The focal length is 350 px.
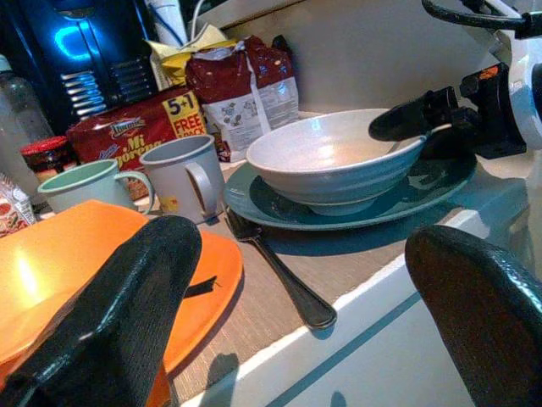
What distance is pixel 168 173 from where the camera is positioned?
34.3 centimetres

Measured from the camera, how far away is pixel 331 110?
528 mm

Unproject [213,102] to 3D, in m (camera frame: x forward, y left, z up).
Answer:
(0.500, 0.088, 0.147)

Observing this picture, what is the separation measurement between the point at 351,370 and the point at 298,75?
0.446 meters

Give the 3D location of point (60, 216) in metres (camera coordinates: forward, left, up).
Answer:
(0.310, 0.193, -0.012)

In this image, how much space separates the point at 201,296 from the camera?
0.802 feet

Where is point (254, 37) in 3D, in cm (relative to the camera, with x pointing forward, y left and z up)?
(51.8, 3.0, 25.0)

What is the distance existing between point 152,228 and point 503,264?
0.077m

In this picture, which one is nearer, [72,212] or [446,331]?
[446,331]

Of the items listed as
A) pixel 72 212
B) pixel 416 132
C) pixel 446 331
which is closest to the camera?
pixel 446 331

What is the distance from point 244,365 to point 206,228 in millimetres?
181

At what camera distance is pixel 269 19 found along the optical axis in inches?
22.11

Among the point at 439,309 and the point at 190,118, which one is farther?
the point at 190,118

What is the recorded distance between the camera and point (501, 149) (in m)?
0.229

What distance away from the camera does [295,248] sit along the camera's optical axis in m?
0.285

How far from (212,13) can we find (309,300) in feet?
2.019

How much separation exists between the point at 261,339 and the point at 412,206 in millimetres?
143

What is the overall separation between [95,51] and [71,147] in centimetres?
22.2

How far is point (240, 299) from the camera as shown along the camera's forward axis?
24.3 centimetres

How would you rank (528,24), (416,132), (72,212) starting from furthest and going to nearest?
(72,212), (416,132), (528,24)

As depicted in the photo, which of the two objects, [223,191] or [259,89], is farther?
[259,89]

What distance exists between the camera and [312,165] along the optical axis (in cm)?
34.4

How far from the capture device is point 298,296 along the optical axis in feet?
0.757
